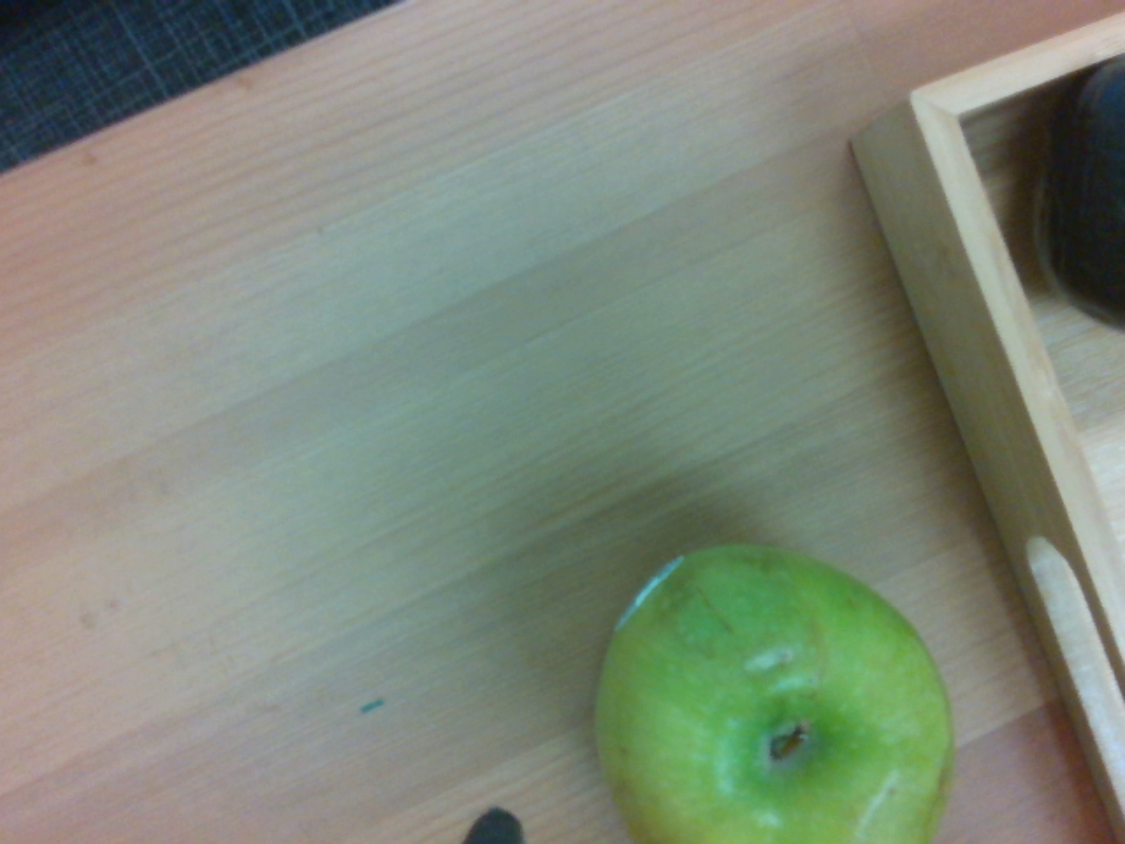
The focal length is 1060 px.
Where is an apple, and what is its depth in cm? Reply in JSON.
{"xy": [776, 702], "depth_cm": 18.8}
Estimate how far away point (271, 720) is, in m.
0.249
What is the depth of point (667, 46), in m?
0.255
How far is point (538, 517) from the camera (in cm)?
25.3
